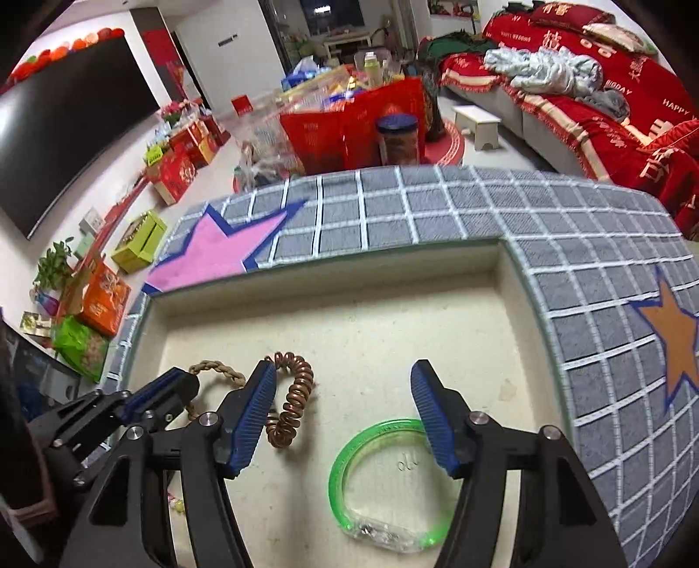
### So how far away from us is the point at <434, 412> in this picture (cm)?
9 centimeters.

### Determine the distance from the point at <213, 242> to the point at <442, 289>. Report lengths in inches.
10 inches.

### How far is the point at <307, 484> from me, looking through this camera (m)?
0.12 meters.

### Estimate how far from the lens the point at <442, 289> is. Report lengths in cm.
17 centimeters.

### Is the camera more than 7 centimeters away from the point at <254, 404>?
Yes.

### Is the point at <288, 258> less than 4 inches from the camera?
No.

